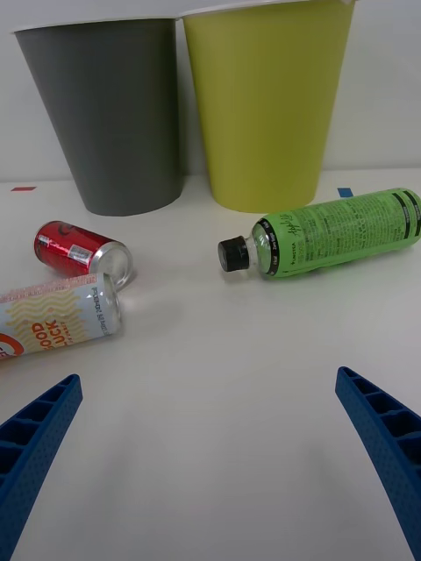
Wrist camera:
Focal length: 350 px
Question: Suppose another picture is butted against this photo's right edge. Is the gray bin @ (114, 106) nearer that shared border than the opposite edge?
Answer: no

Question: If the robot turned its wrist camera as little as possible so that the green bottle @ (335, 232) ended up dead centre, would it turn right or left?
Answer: right

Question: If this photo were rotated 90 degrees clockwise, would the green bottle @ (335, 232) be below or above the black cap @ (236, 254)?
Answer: below

